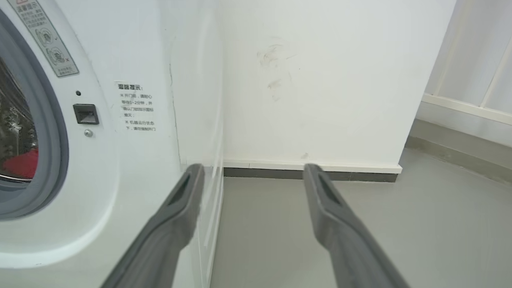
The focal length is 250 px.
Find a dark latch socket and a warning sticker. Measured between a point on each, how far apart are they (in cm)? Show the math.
Dark latch socket: pixel (84, 110), depth ≈ 26.9 cm
Warning sticker: pixel (136, 112), depth ≈ 24.9 cm
Gap across the image ≈ 6.7 cm
Depth gap = 26.9 - 24.9 = 2.0 cm
Total distance = √(gap across the image² + depth gap²) = √(6.7² + 2.0²) = 7.0 cm
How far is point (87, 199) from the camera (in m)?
0.334
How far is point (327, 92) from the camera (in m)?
0.862
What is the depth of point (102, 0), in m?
0.201
